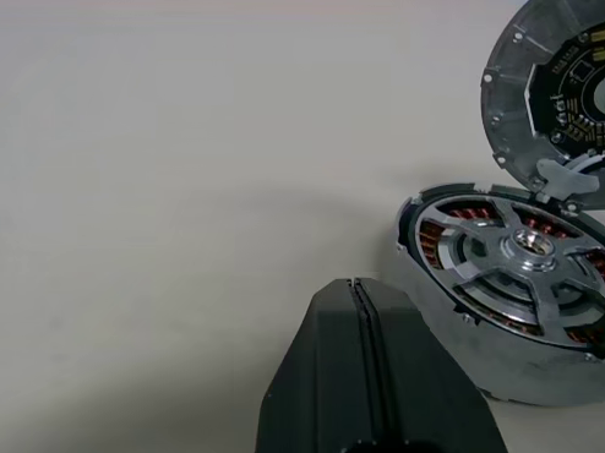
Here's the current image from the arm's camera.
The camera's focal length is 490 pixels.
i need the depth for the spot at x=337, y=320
7.6 cm
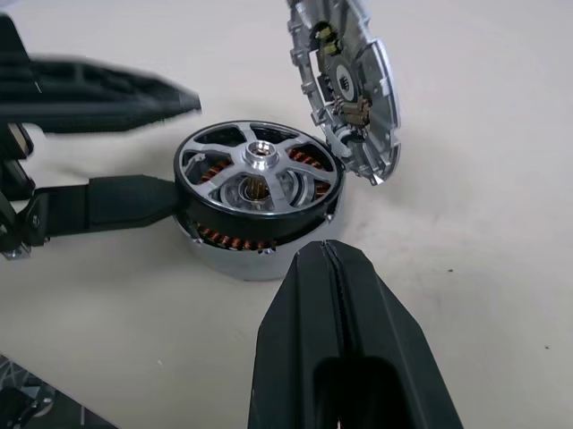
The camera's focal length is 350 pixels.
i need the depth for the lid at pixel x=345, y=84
15.5 cm
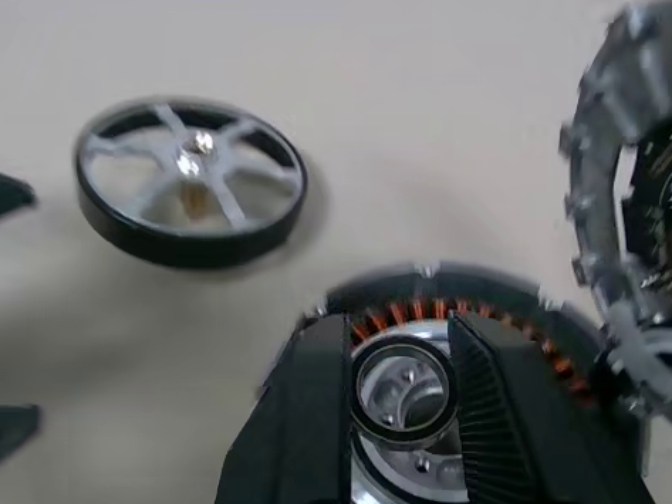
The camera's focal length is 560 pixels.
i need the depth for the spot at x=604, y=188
12.6 cm
